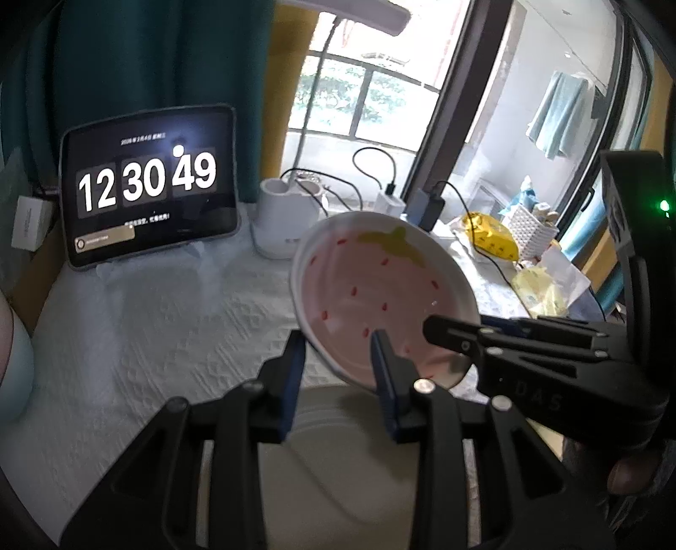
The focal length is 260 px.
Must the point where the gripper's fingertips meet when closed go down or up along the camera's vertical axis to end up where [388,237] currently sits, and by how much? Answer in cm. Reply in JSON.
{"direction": "up", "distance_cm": 6.0}

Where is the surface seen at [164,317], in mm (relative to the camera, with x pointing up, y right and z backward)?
(-45, -173, -218)

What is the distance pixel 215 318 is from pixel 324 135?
6.123 ft

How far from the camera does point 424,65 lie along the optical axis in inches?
54.78

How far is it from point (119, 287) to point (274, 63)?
32.0 centimetres

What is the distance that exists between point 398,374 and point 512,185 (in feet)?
8.76

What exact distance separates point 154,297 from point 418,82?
2100mm

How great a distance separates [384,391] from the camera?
0.280ft

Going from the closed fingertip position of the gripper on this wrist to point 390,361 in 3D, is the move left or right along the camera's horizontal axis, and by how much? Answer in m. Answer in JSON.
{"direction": "right", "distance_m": 0.021}

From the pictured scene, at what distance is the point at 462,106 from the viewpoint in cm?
40.7

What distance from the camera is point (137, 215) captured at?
0.24 meters

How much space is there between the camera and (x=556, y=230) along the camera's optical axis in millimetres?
436

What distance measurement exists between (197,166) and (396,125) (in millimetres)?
1924

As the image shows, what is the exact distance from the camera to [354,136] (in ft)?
5.92

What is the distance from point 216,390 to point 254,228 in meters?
0.23

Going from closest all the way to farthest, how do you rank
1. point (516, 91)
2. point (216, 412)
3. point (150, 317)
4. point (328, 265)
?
point (216, 412)
point (328, 265)
point (150, 317)
point (516, 91)

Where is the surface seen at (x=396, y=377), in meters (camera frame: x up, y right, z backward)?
(-0.037, 0.021, -0.085)

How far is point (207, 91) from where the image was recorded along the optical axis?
23.5cm

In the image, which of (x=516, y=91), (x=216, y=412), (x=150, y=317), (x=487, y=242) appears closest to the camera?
(x=216, y=412)

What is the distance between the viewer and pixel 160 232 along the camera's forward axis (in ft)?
0.85

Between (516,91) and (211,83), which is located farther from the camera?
(516,91)

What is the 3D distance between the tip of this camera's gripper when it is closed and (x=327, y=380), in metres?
0.12

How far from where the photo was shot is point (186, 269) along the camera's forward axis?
26.9 centimetres

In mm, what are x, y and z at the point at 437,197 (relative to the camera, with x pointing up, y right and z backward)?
(121, 163, -383)

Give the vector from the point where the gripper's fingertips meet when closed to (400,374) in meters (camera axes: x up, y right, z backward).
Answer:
(-0.002, 0.024, 0.043)

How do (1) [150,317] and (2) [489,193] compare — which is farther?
(2) [489,193]
